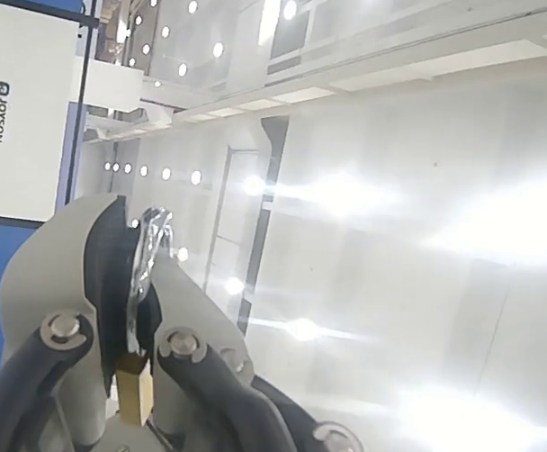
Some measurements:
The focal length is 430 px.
1. How much more depth does the spot at pixel (357, 274) have than the spot at pixel (461, 391)?
3.9 ft.
2. How far back from the lens is the spot at pixel (258, 150)?
29.0 ft.
3. What's the depth of the spot at pixel (444, 104) in this frame?
22.8 ft.
4. Identify the one closer to the camera: the spot at pixel (262, 150) or the spot at pixel (67, 137).
The spot at pixel (67, 137).
5. Give the depth of the spot at pixel (439, 343) relative to the camera.
21.1 ft.
6. Let me check the distance from the spot at pixel (357, 274) to the spot at pixel (262, 150).
10.0 ft.
7. Give me the direct distance from the spot at pixel (258, 150) to the spot at pixel (439, 343).
15.0 ft.
